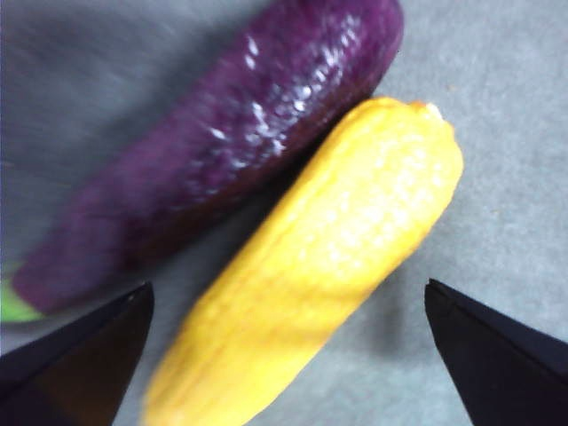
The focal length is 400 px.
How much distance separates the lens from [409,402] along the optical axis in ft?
0.311

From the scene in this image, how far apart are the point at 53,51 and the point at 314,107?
105 millimetres

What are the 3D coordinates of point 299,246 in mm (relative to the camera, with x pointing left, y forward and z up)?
(-2, 110, -9)

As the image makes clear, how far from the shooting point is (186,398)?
106 mm

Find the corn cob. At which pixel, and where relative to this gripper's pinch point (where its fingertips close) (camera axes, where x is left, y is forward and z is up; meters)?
(319, 276), offset (-0.008, -0.023, 0.010)

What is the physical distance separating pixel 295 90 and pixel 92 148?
85 millimetres

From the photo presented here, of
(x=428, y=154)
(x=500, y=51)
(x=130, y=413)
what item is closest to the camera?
(x=130, y=413)

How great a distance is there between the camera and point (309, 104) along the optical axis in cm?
11.3

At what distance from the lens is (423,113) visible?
4.43 inches

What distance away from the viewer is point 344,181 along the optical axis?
10.9cm

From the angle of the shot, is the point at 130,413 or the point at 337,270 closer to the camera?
the point at 130,413

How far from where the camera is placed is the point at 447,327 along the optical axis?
107mm

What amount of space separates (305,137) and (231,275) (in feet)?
0.149

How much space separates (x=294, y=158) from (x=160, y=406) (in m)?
0.075

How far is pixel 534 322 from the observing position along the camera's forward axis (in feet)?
0.482

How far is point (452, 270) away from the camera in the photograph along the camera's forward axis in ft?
0.483

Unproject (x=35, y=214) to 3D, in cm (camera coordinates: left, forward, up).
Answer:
(9.8, 15.5, 0.0)

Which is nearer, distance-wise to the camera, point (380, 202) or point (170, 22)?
point (380, 202)
